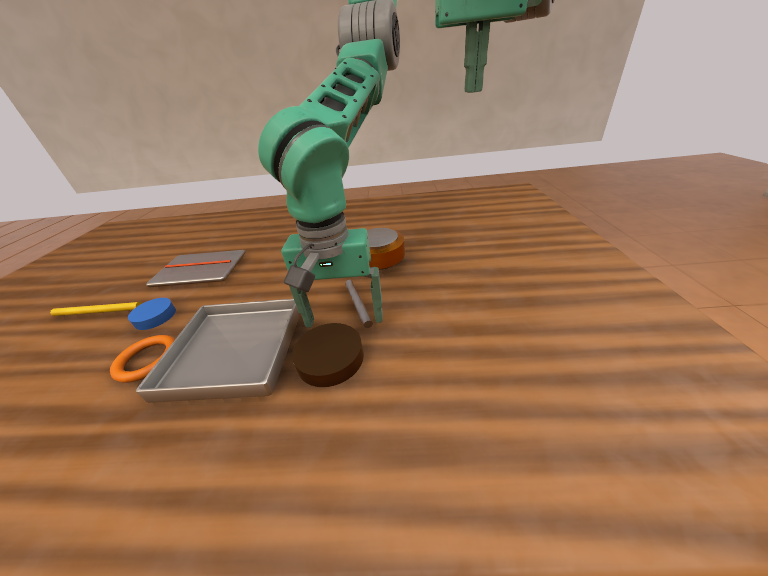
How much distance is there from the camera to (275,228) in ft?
2.823

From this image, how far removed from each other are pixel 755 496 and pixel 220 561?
1.574 ft

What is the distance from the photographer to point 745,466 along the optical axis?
281 millimetres

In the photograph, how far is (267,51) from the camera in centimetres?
384.1

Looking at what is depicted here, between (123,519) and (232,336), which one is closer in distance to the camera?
(123,519)

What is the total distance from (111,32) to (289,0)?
7.651 feet

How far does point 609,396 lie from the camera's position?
1.149 ft

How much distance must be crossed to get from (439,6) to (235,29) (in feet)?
15.844

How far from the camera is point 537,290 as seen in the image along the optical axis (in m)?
0.521

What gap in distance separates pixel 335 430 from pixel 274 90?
4.965 metres

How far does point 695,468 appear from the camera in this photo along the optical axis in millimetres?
283

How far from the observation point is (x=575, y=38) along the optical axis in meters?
3.764

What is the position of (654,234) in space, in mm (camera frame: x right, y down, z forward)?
(1978, -391, 2150)

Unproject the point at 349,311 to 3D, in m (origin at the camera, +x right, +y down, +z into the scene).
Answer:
(-0.061, 0.042, 0.523)

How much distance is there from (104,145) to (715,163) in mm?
8048

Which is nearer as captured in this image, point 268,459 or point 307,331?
point 268,459

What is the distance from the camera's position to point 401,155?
4586 mm

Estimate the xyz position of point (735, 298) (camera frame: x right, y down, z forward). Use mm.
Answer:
(1861, 56, 1557)

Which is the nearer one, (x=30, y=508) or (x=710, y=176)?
(x=30, y=508)

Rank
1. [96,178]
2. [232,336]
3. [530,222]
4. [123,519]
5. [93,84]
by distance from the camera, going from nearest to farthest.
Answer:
[123,519] < [232,336] < [530,222] < [93,84] < [96,178]

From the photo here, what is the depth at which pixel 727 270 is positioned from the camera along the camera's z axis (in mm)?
1747

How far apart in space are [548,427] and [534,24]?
5.110 metres

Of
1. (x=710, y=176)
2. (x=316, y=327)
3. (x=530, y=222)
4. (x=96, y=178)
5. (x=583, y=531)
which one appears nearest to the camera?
(x=583, y=531)
